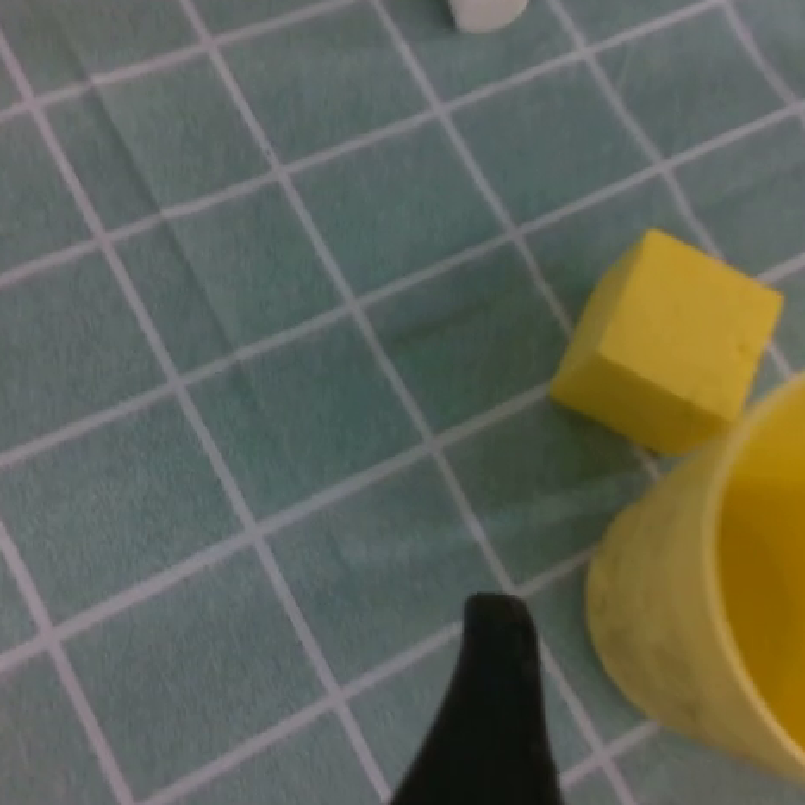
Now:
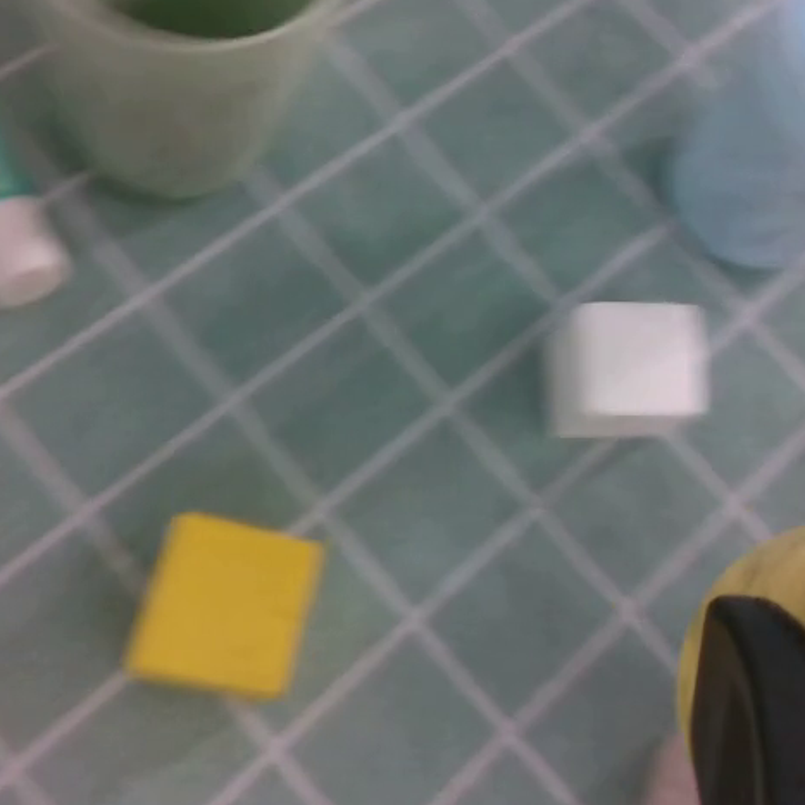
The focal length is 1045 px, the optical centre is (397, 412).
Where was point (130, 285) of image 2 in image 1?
[577, 36]
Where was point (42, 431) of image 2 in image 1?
[483, 152]
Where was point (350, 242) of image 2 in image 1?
[789, 46]
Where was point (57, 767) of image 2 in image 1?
[463, 460]
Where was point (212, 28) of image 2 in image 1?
out of view
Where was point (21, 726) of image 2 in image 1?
[435, 414]
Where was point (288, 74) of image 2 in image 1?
out of view
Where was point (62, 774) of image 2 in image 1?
[467, 467]
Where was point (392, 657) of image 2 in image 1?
hidden
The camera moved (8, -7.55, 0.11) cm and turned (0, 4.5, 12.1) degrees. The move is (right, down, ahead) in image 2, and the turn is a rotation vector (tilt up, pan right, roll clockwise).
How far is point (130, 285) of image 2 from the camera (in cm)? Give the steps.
Same point in image 1: (577, 36)
Lens distortion: small
Without the rotation = (577, 36) rotated by (0, -4.5, -12.1) degrees = (412, 18)
Disparity in x = 412 - 130 = 282 px
Pixels from centre = 412 - 397 = 15 px
Depth = (focal length × move right - pixels from centre × move ahead) / disparity = (1045 × 8 - 15 × 0.11) / 282 = (8360 - 1.65) / 282 = 8358.35 / 282 = 29.6 cm
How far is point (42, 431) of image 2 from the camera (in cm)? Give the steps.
Same point in image 1: (483, 152)
Lens distortion: small
Without the rotation = (483, 152) rotated by (0, -4.5, -12.1) degrees = (345, 149)
Disparity in x = 345 - 42 = 303 px
Pixels from centre = 345 - 397 = -52 px
Depth = (focal length × move right - pixels from centre × move ahead) / disparity = (1045 × 8 - (-52) × 0.11) / 303 = (8360 - (-5.72)) / 303 = 8365.72 / 303 = 27.6 cm
